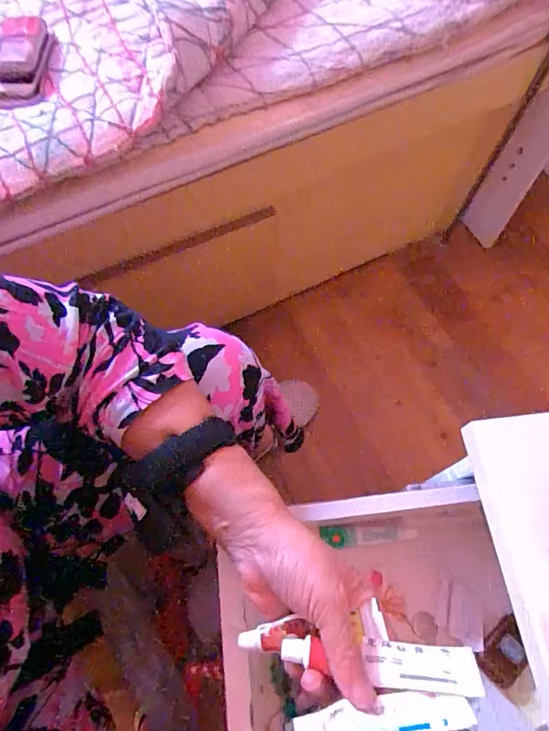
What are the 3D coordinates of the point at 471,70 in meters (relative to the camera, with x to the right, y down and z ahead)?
(0.268, -0.401, 0.626)

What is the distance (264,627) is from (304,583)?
2.32 inches

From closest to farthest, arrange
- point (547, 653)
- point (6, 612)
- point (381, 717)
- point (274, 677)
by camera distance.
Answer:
1. point (381, 717)
2. point (547, 653)
3. point (6, 612)
4. point (274, 677)

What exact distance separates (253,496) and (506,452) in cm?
20.7

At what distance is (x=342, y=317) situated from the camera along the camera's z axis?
0.96m

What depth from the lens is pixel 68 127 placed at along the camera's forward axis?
49.5 cm

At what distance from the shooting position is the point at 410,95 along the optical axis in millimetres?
597

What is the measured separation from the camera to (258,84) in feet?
1.83

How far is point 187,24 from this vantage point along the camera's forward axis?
51.6 cm

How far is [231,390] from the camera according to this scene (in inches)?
15.65

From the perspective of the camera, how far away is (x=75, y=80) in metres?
0.53

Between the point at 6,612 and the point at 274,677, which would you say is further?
the point at 274,677

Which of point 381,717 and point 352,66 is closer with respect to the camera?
point 381,717

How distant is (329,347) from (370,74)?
49.6cm

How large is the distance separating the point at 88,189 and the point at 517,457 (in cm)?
50.4

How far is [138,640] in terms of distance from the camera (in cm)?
58.5

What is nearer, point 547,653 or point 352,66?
point 547,653

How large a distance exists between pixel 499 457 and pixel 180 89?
1.673ft

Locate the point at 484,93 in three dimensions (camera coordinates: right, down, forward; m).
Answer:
(0.300, -0.387, 0.654)

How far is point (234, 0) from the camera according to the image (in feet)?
1.85

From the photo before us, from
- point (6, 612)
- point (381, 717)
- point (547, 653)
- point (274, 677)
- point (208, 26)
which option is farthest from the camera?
point (208, 26)

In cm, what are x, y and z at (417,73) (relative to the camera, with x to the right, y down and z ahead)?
(18.2, -37.1, 58.4)

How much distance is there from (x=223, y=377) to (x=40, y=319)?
151 millimetres
